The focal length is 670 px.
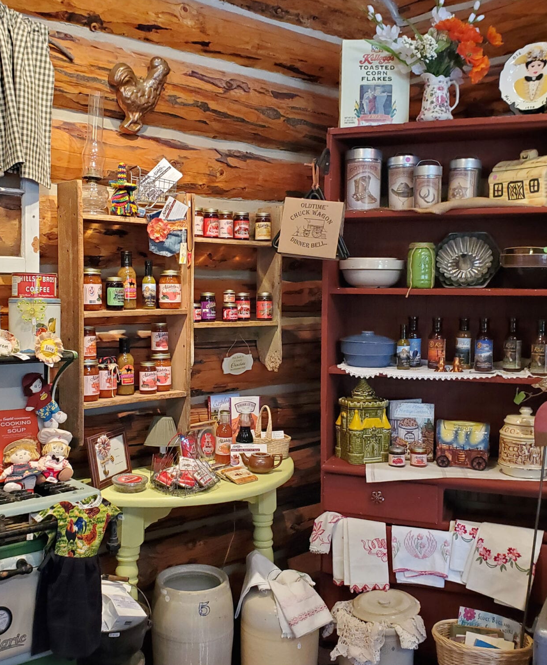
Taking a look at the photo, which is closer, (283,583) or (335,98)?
(283,583)

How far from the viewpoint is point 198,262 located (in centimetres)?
280

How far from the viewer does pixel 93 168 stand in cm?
238

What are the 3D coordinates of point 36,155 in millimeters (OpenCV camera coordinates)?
(-766, -572, 2173)

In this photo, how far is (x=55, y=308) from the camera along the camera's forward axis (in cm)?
217

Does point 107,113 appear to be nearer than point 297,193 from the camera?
Yes

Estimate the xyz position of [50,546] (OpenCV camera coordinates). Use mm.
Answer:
(-626, 602, 1882)

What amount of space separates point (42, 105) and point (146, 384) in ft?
3.34

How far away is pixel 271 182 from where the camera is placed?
3.01m

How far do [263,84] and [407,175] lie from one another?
31.6 inches

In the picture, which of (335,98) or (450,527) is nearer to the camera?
(450,527)

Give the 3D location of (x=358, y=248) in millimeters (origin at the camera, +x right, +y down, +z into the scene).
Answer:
(373, -367, 2924)

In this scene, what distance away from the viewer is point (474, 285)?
8.47 ft

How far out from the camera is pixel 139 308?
98.9 inches

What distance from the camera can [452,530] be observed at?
8.03 feet

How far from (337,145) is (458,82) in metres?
0.52

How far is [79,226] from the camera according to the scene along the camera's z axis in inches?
87.1

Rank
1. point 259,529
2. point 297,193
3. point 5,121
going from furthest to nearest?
point 297,193 > point 259,529 > point 5,121

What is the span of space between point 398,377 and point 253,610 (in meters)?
1.00

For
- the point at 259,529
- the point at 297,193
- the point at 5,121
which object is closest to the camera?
the point at 5,121

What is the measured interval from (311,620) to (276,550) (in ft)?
2.58

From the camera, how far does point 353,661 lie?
2251mm

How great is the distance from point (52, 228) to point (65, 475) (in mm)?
877
